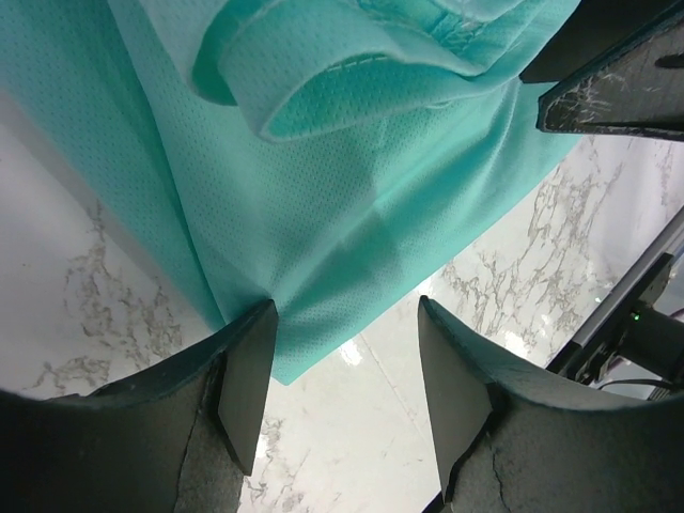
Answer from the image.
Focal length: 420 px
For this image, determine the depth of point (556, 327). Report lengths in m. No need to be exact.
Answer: Around 0.36 m
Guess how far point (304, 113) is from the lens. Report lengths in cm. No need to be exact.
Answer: Around 10 cm
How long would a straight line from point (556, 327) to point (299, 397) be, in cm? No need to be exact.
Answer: Around 27 cm
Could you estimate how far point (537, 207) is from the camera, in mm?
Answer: Around 252 mm
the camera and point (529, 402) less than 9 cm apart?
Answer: Yes
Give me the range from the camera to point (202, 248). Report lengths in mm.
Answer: Around 125 mm
